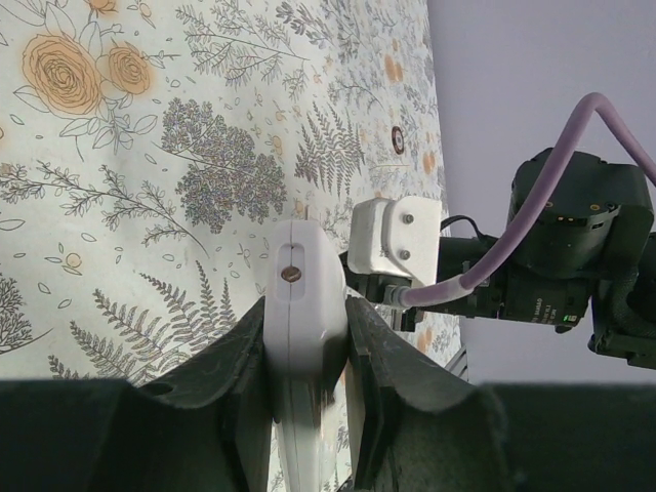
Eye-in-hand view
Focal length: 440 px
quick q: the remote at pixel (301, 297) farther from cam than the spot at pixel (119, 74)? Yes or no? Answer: no
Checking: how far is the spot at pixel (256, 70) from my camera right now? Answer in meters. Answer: about 0.356 m
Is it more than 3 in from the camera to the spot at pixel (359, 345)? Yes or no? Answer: yes
